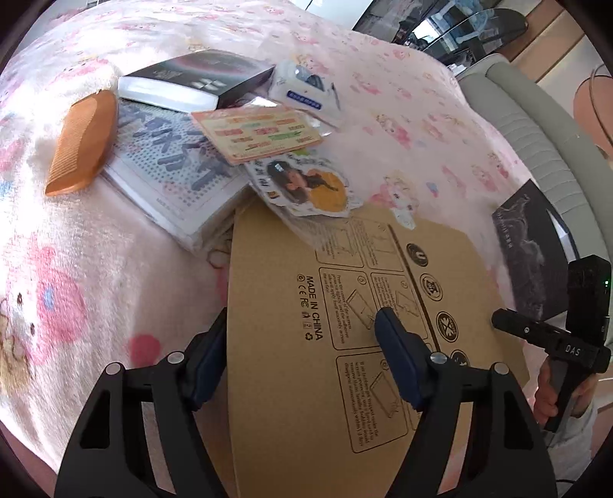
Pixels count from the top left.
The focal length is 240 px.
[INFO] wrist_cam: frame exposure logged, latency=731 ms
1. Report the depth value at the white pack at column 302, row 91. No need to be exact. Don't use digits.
twenty-four centimetres
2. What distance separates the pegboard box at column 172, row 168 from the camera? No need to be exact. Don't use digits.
twelve centimetres
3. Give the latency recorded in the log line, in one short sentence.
The recorded latency is 731 ms.
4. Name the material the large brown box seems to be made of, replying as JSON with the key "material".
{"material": "cardboard"}
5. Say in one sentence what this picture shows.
A black gripper is held over a brown cardboard box and an assortment of small items on a pink cartoon-print cloth.
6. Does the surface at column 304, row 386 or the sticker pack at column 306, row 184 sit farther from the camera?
the sticker pack at column 306, row 184
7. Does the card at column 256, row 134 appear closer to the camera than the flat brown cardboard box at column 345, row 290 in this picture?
no
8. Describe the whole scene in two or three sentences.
A black gripper reaches over a flat brown cardboard box lying on a pale pink cloth printed with cartoon figures. Above the box are an orange comb, a dark and white box, and several small packs and cards. At the right, a hand holds another black gripper-like device near a dark box, with a grey padded surface behind.
